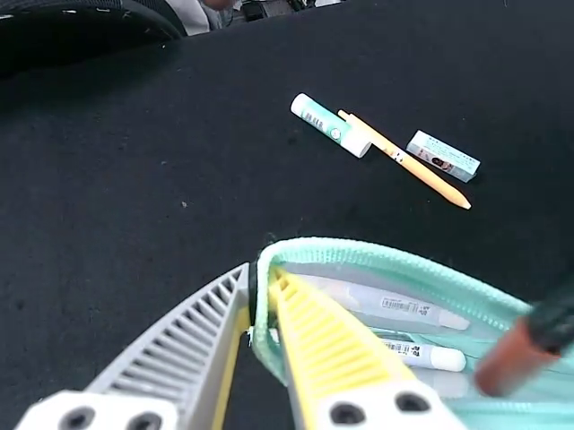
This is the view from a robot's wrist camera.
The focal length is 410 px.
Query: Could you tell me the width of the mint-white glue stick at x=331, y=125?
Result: About 1.6 centimetres.
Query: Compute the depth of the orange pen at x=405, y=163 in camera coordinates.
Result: About 29.9 centimetres.
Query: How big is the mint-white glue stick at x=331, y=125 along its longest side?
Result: 6.7 centimetres.
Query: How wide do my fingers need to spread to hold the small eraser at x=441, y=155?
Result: Somewhere near 1.8 centimetres.
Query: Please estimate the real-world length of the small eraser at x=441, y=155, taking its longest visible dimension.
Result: Maybe 5.1 centimetres.
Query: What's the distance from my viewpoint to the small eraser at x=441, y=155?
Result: About 29.7 centimetres.
